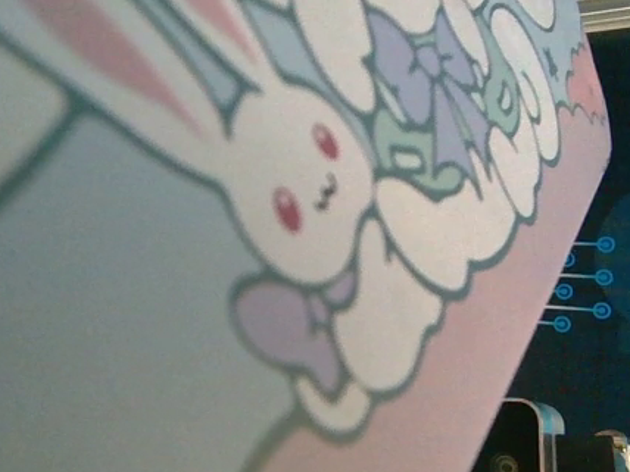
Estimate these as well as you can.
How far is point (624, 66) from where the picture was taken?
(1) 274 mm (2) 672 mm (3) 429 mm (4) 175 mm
2
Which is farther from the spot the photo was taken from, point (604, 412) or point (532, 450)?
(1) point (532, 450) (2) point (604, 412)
2
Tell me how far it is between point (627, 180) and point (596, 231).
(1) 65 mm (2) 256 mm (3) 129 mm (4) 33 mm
1
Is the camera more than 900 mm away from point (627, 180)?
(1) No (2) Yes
1
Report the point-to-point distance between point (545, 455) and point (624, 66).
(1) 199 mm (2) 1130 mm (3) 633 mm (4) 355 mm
3
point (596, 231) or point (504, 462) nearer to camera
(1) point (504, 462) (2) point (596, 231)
1
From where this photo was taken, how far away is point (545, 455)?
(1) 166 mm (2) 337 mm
1
